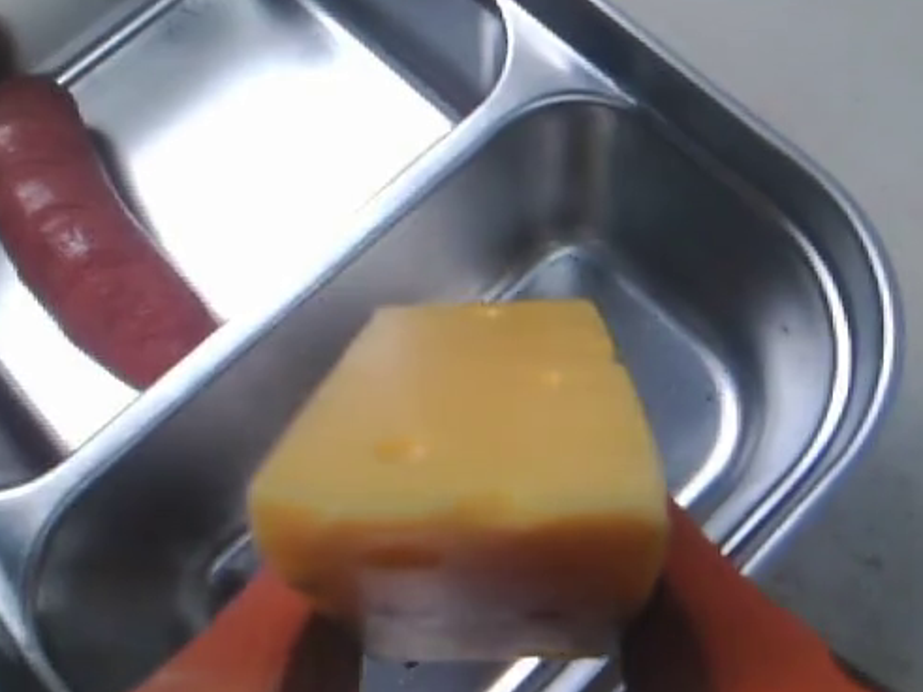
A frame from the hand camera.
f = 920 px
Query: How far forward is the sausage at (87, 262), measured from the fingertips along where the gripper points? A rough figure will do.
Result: 10 cm
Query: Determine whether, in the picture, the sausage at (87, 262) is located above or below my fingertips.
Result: above
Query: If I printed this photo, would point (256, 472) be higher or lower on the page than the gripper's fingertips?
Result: higher
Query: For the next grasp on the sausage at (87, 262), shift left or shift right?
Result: left
